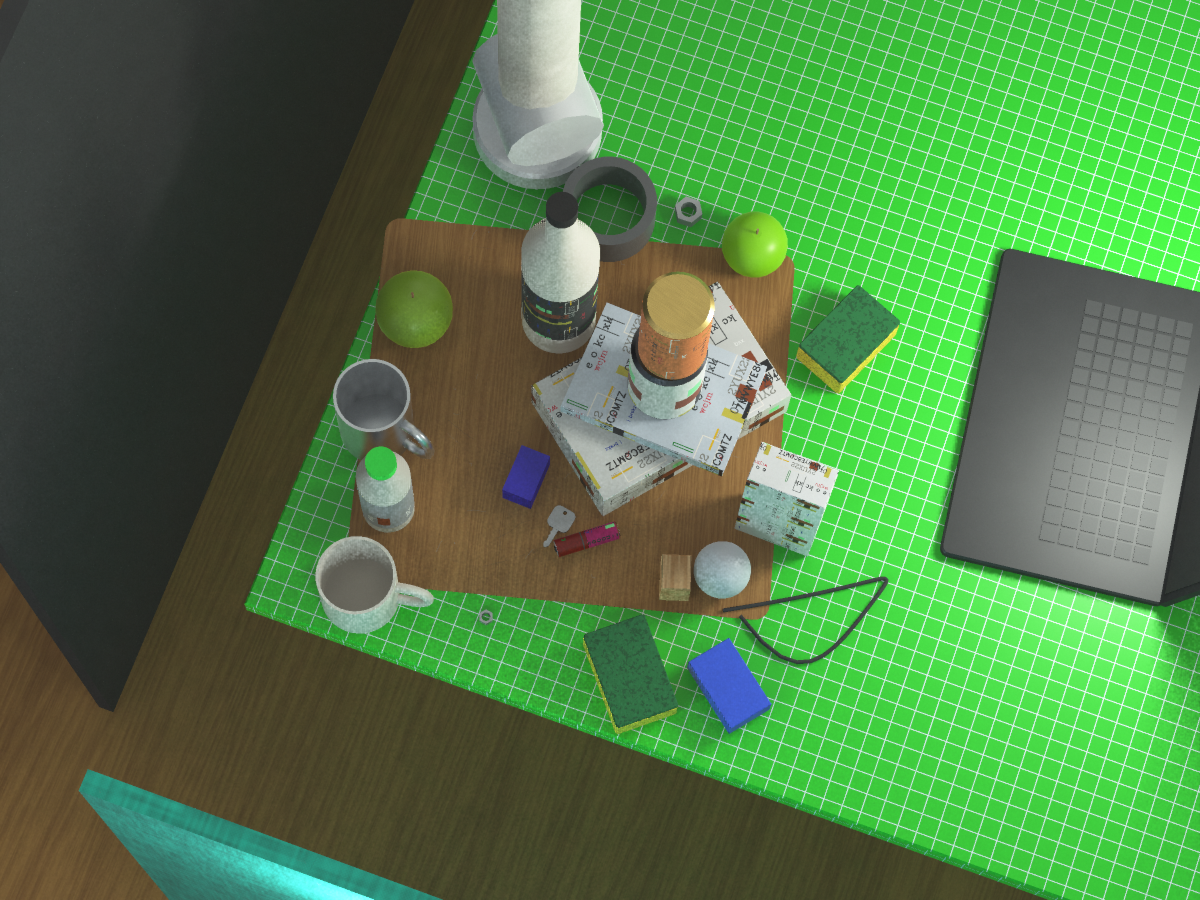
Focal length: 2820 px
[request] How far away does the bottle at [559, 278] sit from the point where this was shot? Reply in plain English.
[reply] The depth at the bottle at [559, 278] is 2.69 m.
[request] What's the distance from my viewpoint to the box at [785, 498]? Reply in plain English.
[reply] The box at [785, 498] has a depth from the camera of 2.68 m.
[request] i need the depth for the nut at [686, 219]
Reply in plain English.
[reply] The camera sees the nut at [686, 219] at a depth of 2.92 m.
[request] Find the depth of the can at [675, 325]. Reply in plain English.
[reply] The distance from the camera to the can at [675, 325] is 2.57 m.
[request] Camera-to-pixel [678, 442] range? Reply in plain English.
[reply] Measured from the camera, pixel [678, 442] is 2.78 m away.
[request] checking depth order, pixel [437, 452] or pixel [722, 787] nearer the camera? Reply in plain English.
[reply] Of pixel [437, 452] and pixel [722, 787], the shallower in depth is pixel [437, 452].
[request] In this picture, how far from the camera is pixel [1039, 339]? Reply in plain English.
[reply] The estimated depth of pixel [1039, 339] from the camera is 2.89 m.
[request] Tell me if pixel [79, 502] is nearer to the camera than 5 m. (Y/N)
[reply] Y
